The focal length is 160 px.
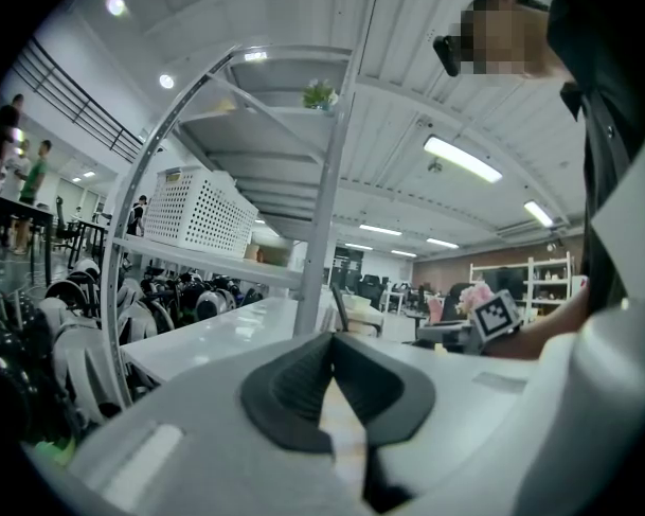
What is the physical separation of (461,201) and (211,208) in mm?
4059

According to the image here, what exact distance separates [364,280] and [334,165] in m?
2.811

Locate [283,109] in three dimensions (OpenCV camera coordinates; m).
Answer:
(-0.110, -0.402, 0.334)

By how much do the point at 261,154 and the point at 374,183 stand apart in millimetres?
2851

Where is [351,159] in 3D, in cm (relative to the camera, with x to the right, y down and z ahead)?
(46.1, -161.9, 234.7)

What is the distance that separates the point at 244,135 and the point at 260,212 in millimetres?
867

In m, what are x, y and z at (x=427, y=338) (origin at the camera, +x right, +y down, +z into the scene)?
(0.210, 0.165, 0.269)

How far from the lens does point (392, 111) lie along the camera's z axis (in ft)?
4.396

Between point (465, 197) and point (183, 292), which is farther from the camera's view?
point (465, 197)

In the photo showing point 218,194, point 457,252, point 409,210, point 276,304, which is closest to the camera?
point 218,194

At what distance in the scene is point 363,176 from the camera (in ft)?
8.956

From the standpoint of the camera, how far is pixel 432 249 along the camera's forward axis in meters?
4.419

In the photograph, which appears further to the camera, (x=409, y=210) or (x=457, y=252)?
(x=457, y=252)

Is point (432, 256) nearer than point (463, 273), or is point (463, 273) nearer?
point (463, 273)

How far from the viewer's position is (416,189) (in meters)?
2.707

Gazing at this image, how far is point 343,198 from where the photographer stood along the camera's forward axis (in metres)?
3.670

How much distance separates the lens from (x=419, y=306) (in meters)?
4.689

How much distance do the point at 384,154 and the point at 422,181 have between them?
0.965 meters

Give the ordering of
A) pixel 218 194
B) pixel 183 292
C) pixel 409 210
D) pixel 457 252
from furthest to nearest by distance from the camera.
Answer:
pixel 457 252
pixel 409 210
pixel 183 292
pixel 218 194

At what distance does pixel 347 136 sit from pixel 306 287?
2413mm

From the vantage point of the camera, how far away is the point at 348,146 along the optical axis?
81.82 inches

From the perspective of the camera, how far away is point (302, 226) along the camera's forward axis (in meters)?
1.441

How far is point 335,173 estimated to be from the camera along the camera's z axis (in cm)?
26.3
